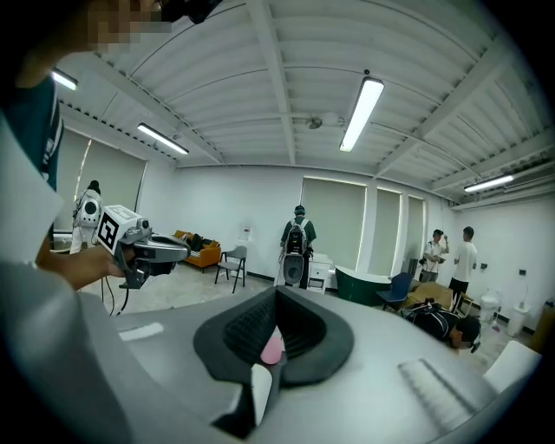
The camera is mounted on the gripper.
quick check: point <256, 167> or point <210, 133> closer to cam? point <210, 133>
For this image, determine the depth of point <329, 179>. about 296 cm
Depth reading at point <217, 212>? about 340 cm
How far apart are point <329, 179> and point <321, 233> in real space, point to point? about 134 cm
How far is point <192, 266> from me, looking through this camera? about 290 cm
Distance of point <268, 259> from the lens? about 307 cm
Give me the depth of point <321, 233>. about 302 cm
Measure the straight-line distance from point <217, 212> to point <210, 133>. about 197 cm
